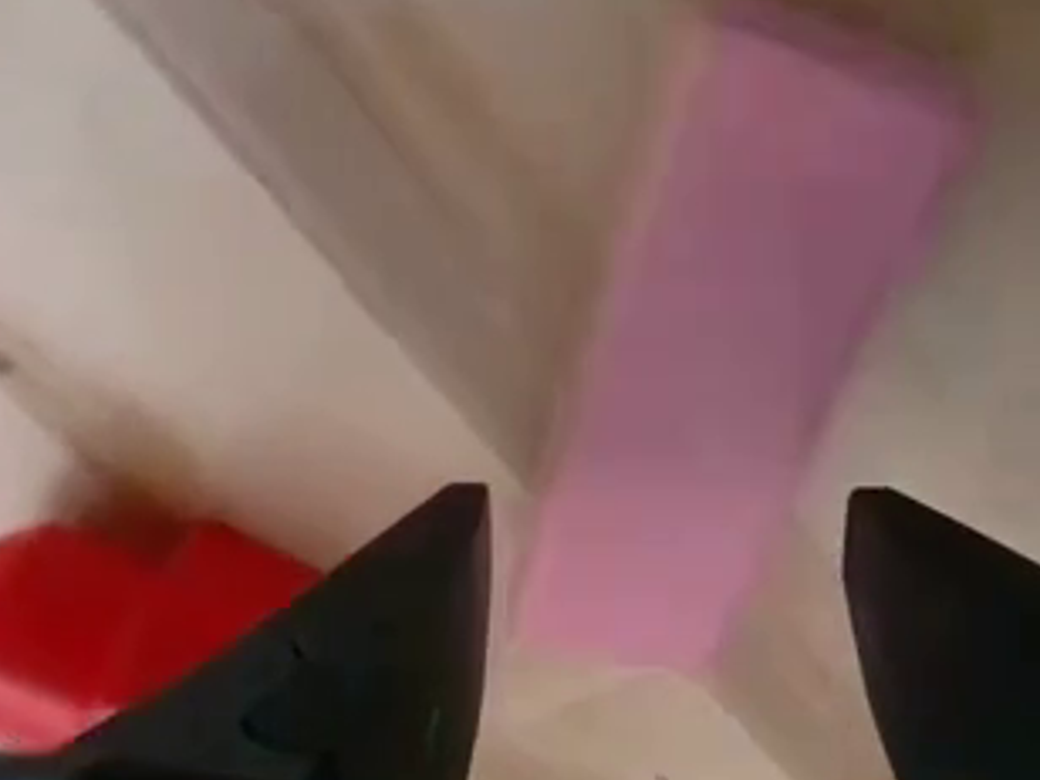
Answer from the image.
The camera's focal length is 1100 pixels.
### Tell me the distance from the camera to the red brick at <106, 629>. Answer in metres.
0.13 m

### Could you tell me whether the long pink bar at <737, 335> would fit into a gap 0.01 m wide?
No

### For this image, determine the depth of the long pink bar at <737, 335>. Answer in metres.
0.11 m

